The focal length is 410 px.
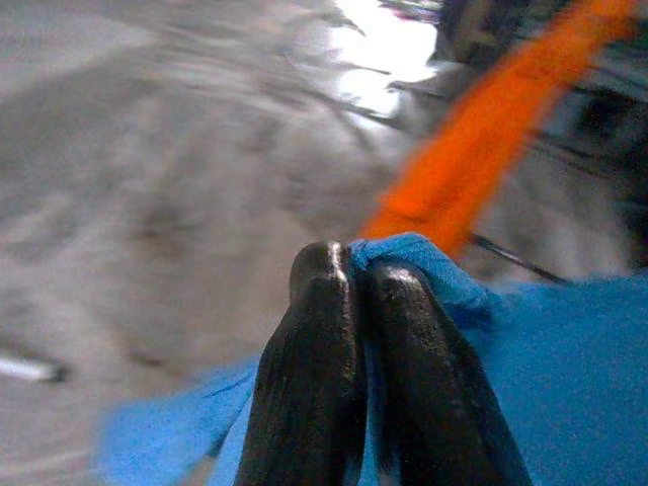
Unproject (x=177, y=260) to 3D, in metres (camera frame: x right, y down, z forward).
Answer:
(-0.335, 0.038, 0.921)

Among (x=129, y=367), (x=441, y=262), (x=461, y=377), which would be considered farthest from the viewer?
(x=129, y=367)

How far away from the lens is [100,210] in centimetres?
96.1

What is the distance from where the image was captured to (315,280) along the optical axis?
7.4 centimetres

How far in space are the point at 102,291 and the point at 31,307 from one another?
13.2 cm

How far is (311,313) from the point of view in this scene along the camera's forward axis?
2.61 inches

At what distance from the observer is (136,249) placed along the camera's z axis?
920 mm

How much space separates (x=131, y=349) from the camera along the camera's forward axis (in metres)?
0.813

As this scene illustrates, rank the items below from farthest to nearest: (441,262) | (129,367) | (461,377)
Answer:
(129,367) → (441,262) → (461,377)

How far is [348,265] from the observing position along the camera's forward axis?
0.082 meters

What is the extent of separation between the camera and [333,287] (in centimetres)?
7.2

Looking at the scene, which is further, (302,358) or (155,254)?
(155,254)

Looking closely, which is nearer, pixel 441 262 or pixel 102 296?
pixel 441 262

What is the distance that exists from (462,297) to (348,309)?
0.128ft

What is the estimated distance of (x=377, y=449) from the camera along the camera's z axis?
0.213 feet

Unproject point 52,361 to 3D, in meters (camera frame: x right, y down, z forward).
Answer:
(-0.528, 0.226, 0.786)

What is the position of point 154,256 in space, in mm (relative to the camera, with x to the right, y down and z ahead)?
(-386, 29, 916)

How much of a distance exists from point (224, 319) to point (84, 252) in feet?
1.129

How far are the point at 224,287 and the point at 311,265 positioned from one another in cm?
85.7

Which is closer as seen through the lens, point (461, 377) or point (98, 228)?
point (461, 377)

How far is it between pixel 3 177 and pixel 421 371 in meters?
1.202

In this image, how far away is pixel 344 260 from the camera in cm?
8.2

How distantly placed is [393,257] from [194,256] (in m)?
0.902
